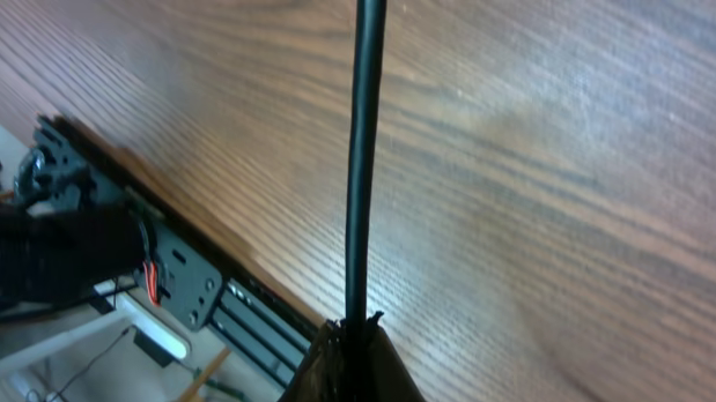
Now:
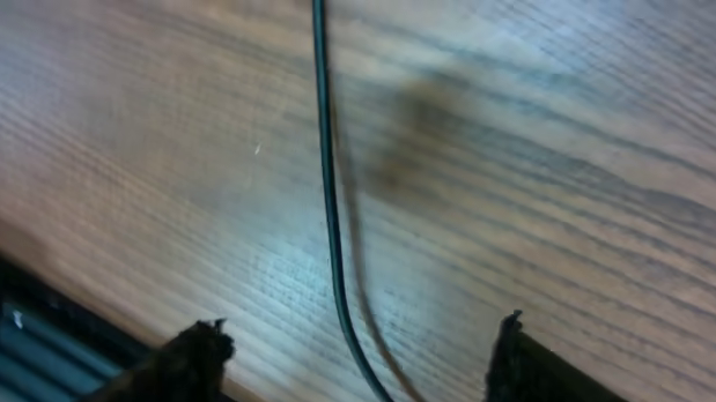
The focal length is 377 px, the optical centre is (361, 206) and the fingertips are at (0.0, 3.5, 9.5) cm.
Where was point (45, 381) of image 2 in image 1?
[258, 342]
